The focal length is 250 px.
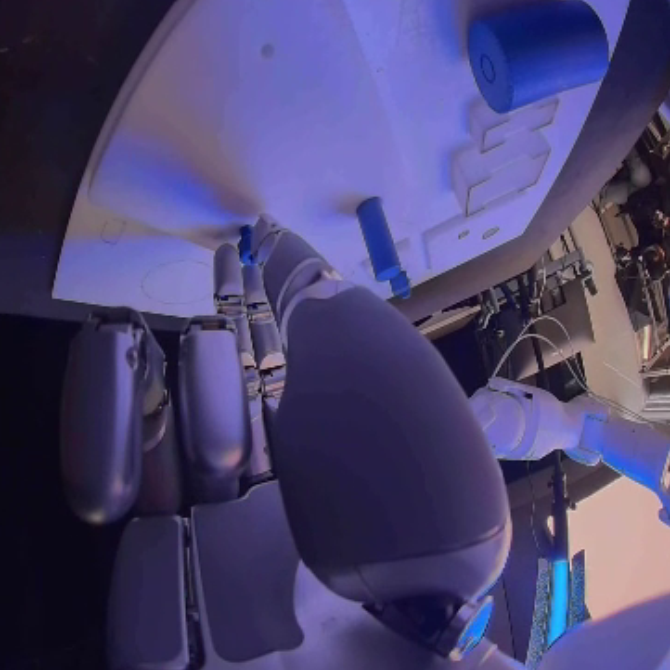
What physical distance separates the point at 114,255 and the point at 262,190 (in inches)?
3.92

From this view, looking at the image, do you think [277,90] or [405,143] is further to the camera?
[405,143]

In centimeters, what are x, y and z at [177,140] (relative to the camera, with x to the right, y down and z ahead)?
(-6.0, -6.0, 7.2)

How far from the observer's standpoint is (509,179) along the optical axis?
0.14 meters

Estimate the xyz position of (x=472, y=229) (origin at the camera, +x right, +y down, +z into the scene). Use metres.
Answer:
(0.142, -0.086, 0.227)

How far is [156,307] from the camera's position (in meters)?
0.18

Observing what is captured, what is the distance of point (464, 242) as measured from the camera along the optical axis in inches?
10.16

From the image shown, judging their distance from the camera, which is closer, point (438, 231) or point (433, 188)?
point (433, 188)

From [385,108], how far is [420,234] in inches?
5.52

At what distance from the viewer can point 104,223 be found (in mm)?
90

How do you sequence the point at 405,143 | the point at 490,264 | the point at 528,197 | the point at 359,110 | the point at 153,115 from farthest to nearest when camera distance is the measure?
the point at 490,264 → the point at 528,197 → the point at 405,143 → the point at 359,110 → the point at 153,115

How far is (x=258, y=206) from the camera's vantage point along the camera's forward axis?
0.411ft

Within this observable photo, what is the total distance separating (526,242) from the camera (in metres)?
0.37

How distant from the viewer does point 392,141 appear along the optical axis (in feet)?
0.38

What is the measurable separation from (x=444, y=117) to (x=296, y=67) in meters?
0.08

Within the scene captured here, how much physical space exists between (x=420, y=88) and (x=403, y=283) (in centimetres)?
18.9

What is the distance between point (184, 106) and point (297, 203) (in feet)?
0.26

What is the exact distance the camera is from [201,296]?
20.0 centimetres

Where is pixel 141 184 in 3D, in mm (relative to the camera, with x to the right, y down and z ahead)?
(-83, -52, 80)

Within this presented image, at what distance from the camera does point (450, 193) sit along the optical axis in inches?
6.89

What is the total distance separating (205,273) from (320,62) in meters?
0.14

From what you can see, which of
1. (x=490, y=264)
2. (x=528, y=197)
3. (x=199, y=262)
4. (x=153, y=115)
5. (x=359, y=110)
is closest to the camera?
(x=153, y=115)

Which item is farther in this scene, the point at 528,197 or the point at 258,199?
the point at 528,197
